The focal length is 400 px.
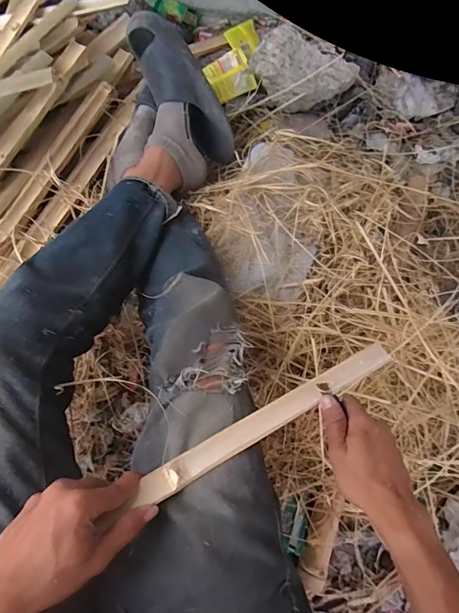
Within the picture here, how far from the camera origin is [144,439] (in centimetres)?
45.3

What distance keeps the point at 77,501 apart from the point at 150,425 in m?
0.130

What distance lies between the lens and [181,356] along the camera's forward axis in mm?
464

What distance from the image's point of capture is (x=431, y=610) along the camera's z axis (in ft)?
1.114

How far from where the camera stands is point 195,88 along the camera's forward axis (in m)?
0.710

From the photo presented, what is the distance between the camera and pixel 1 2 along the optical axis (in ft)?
2.759

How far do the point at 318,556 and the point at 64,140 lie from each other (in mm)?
848

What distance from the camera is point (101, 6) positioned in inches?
30.56

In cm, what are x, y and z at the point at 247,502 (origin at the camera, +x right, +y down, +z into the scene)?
(1.8, 19.9, 40.3)

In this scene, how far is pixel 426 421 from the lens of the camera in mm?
620

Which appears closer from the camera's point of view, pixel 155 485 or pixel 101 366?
pixel 155 485

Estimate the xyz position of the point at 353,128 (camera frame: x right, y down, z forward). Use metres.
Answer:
(0.293, -0.422, 0.939)

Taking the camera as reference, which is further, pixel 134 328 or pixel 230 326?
pixel 134 328

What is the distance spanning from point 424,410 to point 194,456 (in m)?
0.409

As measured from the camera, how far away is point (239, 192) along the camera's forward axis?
72.3 cm

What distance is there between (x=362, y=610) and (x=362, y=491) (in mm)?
338

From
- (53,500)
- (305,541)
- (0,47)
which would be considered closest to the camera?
(53,500)

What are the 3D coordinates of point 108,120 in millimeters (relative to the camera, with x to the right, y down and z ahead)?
(-253, -388, 827)

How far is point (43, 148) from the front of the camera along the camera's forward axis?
791 mm

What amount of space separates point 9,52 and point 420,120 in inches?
35.69

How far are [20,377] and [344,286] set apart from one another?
0.507 m

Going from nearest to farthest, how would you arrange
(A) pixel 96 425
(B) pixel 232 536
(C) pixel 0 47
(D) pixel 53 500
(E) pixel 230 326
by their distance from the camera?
1. (D) pixel 53 500
2. (B) pixel 232 536
3. (E) pixel 230 326
4. (A) pixel 96 425
5. (C) pixel 0 47

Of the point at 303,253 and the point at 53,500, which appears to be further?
the point at 303,253
